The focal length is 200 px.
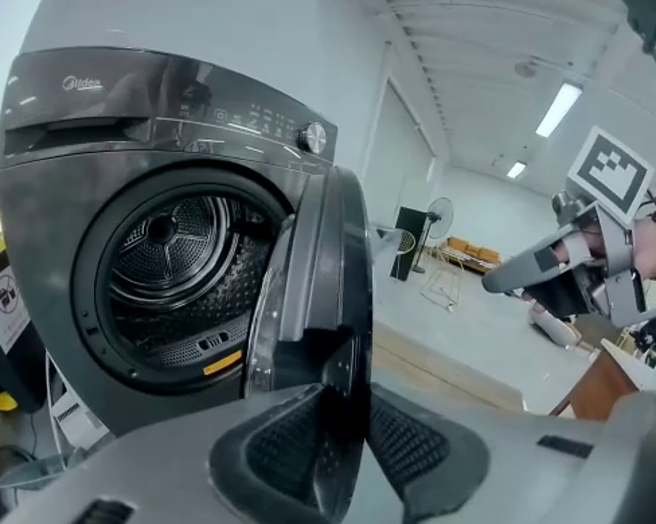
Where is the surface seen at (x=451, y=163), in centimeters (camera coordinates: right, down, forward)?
(320.9, -272.4, 468.7)

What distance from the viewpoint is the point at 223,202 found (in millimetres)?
719

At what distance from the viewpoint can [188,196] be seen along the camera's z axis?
0.872ft

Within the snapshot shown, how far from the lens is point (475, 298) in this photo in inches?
110.36

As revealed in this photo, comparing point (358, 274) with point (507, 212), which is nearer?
point (358, 274)

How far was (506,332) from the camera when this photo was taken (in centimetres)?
194.1

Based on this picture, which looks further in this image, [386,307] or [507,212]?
[507,212]

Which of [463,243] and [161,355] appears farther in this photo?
[463,243]

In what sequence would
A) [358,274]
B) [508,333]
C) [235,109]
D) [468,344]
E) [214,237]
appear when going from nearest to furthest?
[358,274], [235,109], [214,237], [468,344], [508,333]

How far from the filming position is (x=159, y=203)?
0.774 ft

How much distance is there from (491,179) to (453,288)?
349.2 centimetres

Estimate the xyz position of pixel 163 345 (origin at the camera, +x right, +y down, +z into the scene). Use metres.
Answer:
(-0.353, 0.167, 0.344)

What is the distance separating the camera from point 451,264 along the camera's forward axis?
470.6cm

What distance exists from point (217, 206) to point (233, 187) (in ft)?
1.632

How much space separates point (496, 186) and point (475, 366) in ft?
16.632

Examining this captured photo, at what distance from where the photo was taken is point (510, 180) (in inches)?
153.99

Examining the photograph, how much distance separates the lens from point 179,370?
335 millimetres

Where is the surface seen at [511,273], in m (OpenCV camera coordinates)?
(0.175, 0.006, 0.153)

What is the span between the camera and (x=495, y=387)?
93.7cm

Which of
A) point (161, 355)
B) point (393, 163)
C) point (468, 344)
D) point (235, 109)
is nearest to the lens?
point (235, 109)

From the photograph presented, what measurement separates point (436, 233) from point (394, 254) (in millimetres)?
2330

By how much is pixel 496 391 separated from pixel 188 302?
69.23 inches

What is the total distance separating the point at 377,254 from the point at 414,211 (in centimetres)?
158.2
